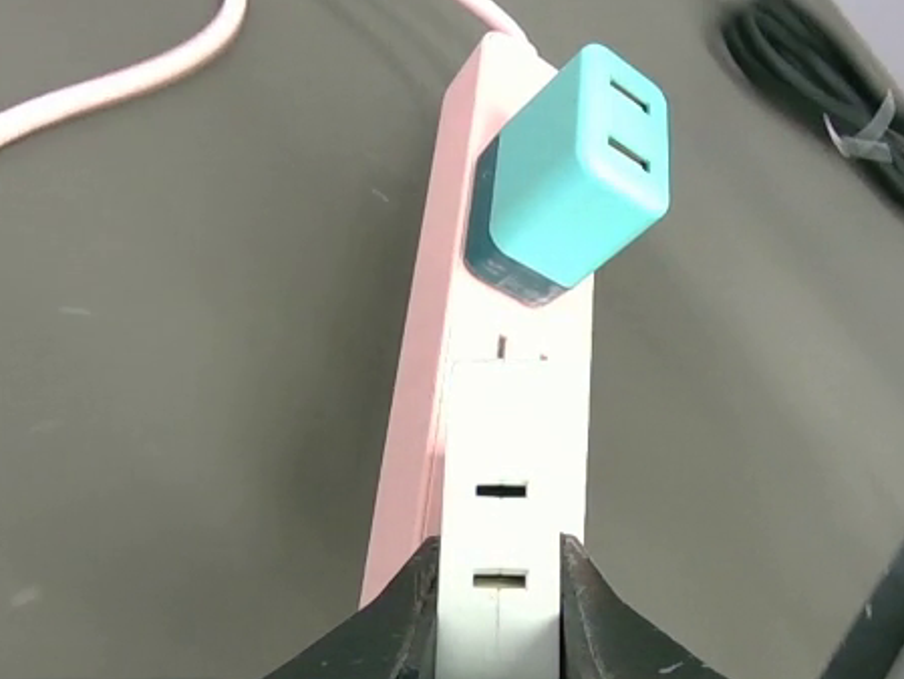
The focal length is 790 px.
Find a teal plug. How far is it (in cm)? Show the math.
Location: (572, 178)
Opposite edges: (477, 276), (661, 92)
Size in the image = √((661 - 477)² + (276 - 92)²) = 260 px
Actual size ≈ 5.8 cm
Depth = focal length × actual size / size in the image = 790 × 5.8 / 260 = 17.6 cm
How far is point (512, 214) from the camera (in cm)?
17.3
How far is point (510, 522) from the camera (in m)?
0.11
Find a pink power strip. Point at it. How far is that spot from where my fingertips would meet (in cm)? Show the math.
Where the fingertips would meet: at (500, 554), depth ≈ 14.9 cm
Pink power strip: at (460, 319), depth ≈ 18.4 cm
Ahead = object depth - fingertip depth = 18.4 - 14.9 = 3.5 cm
Right of the fingertips ≈ -0.9 cm
Down from the fingertips ≈ -5.0 cm
Distance = √(ahead² + right² + down²) = √(3.5² + (-0.9)² + (-5.0)²) = 6.2 cm
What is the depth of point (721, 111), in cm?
37.9
